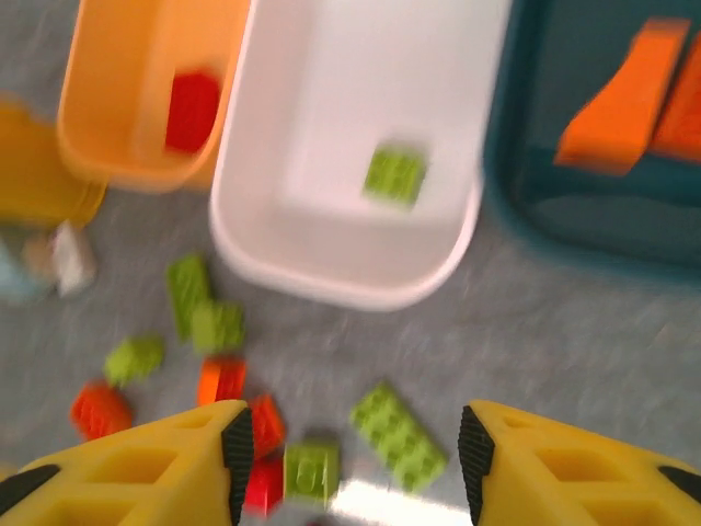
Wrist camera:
- In a mirrored copy of the camera image, which side of the green brick at pixel (394, 174) would the red brick at pixel (194, 109) appear on: left or right?
(A) right (B) left
- A
- If a cursor that belongs on the green brick at pixel (394, 174) sat on the red brick at pixel (194, 109) instead, which way would it be off, right or left?
(A) left (B) right
- A
- If someone accidentally deleted half the image and the part of the orange tub at pixel (119, 99) vanished, which half went, left or right?
(A) left (B) right
- A
- If you cut the picture in two and binned the half without the part of the orange tub at pixel (119, 99), which half, left or right, did you bin?
(A) right (B) left
- A
